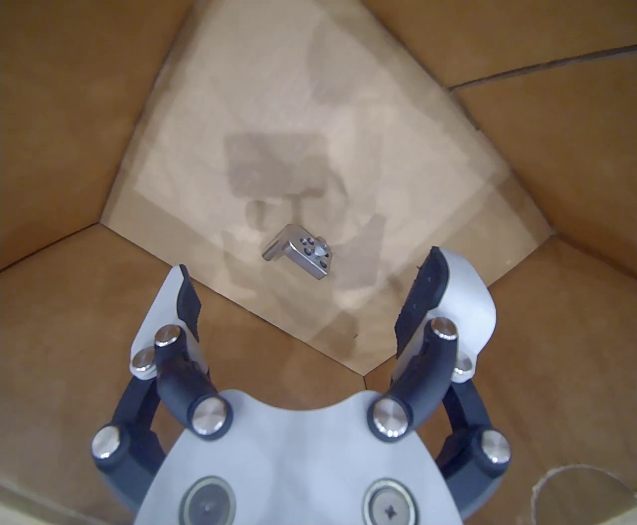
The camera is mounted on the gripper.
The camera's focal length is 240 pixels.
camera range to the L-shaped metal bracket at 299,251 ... 16.4 cm
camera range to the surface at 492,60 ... 8.9 cm
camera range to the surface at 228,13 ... 12.0 cm
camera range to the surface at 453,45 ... 9.9 cm
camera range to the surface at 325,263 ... 17.1 cm
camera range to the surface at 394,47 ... 12.7 cm
